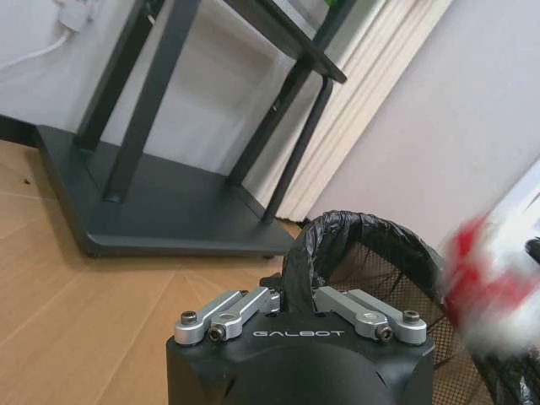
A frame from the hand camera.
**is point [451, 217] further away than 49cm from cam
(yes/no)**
Yes

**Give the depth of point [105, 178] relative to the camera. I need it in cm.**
74.2cm

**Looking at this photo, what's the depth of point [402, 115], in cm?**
135.8cm

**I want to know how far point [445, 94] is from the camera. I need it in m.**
1.267m

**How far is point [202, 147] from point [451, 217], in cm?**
93.3cm

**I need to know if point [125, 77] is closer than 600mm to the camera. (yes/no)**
No

